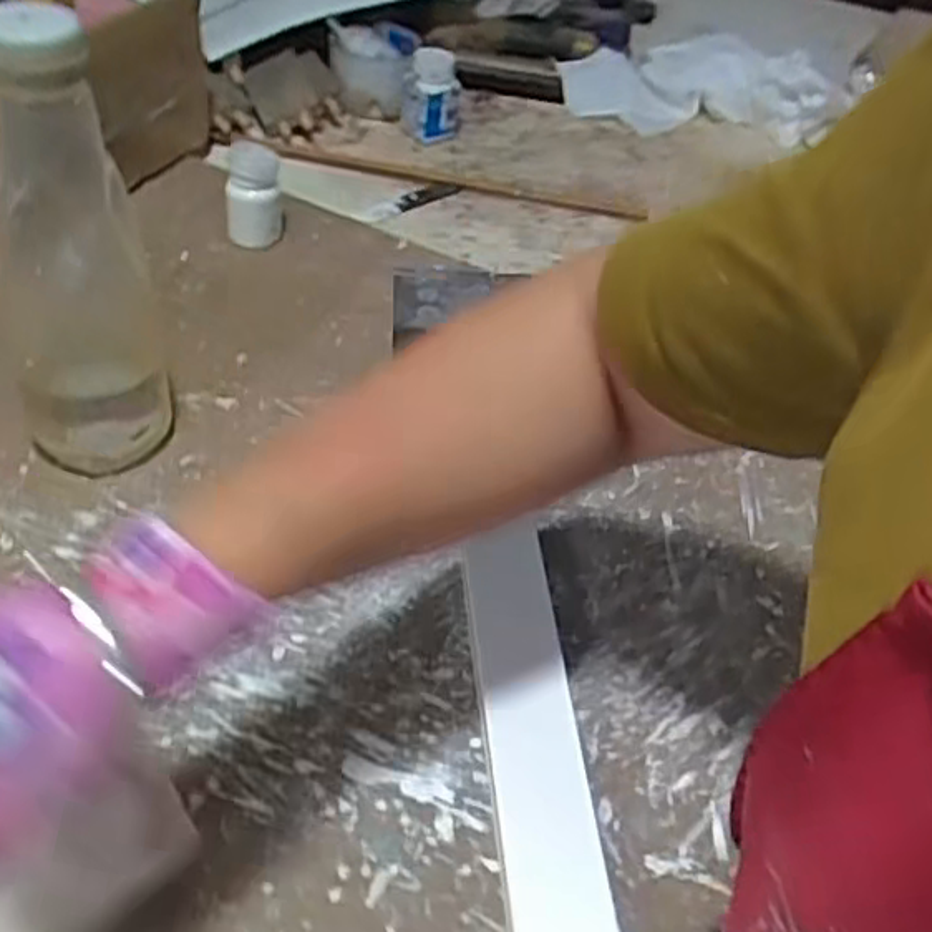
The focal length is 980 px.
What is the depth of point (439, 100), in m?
0.81
